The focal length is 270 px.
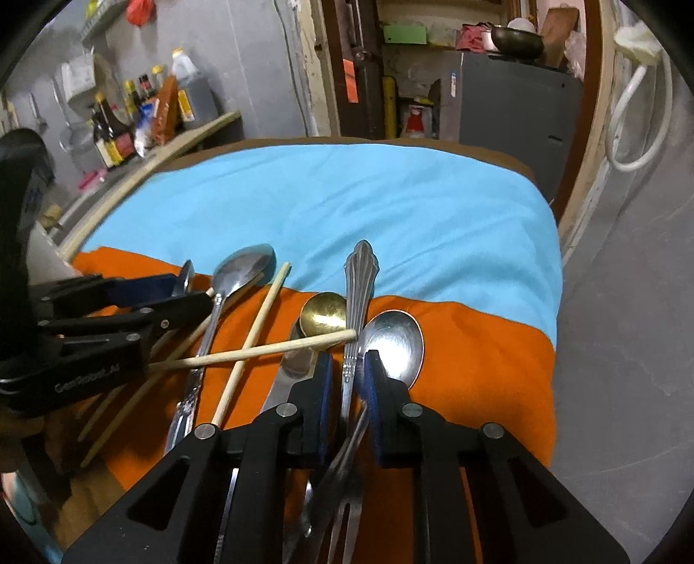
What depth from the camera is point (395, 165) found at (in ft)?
0.63

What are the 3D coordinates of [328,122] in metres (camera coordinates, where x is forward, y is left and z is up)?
(0.570, 0.041, 0.417)

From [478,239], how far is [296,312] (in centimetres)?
11.9

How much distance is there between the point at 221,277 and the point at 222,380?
64 millimetres

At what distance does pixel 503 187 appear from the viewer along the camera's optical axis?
0.17 meters

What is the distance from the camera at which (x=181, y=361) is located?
0.399 ft

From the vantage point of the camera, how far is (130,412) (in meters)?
0.11

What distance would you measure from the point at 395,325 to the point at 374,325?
0.033 feet

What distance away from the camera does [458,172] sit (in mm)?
183

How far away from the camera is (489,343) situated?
0.398 feet

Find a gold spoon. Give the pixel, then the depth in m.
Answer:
(323, 310), 0.141 m

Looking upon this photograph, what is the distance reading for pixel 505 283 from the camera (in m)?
0.14

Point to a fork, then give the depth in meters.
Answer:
(362, 269), 0.151 meters

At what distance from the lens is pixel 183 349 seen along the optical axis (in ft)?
0.44

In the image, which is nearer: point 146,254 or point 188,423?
point 188,423

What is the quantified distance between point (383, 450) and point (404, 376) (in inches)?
2.21

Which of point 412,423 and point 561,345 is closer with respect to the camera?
point 412,423

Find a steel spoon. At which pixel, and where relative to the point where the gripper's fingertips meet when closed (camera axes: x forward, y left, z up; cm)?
(392, 342), offset (-0.4, -2.2, 1.1)

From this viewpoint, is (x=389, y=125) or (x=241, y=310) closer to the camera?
(x=241, y=310)

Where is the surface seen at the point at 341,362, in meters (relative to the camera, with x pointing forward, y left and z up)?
(0.126, 0.001, -0.035)
